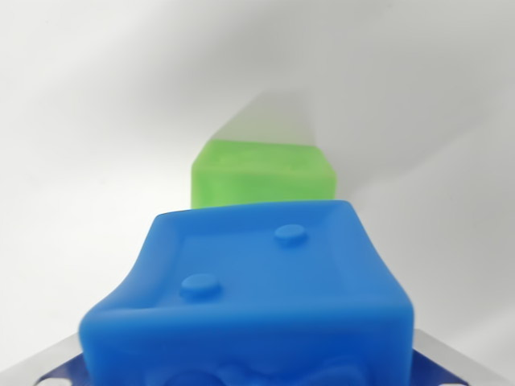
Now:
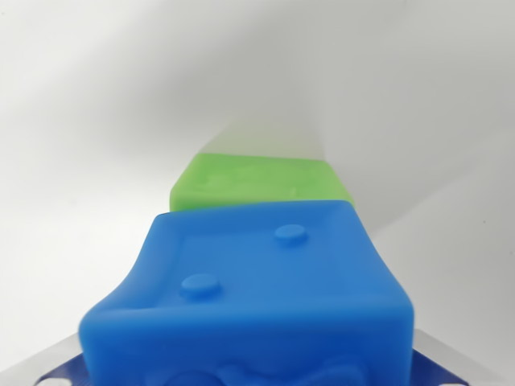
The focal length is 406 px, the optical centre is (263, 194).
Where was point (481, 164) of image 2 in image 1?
[446, 148]
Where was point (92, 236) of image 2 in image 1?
[119, 209]
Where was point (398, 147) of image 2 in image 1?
[377, 133]
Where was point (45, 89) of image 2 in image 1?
[83, 85]
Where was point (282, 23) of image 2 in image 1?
[280, 30]
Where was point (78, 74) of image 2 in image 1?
[111, 72]
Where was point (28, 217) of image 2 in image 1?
[66, 193]
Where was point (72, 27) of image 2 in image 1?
[107, 34]
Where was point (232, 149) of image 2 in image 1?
[238, 136]
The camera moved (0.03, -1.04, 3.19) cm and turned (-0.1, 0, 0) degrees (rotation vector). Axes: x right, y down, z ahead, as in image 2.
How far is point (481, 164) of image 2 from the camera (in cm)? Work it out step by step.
Match in image 1: (446, 148)
Lens distortion: small
Corrected for the turn = (446, 148) rotated by (0.1, 0, 0) degrees = (446, 147)
Shift in x = 446 - 481 = -35 px
Pixels from centre = 446 - 263 = 183 px
Depth = (focal length * move right - pixels from centre * move ahead) / shift = (406 * 0.03 - 183 * 3.19) / (-35) = (12.18 - 583.77) / (-35) = -571.59 / (-35) = 16.3 cm
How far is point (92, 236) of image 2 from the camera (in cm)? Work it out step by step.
Match in image 1: (119, 209)
Lens distortion: small
Corrected for the turn = (119, 209) rotated by (0.1, 0, 0) degrees = (119, 208)
Shift in y = 208 - 236 = -28 px
Pixels from centre = 208 - 194 = 14 px
Depth = (focal length * move down - pixels from centre * move ahead) / shift = (406 * (-1.04) - 14 * 3.19) / (-28) = (-422.24 - 44.66) / (-28) = -466.9 / (-28) = 16.7 cm
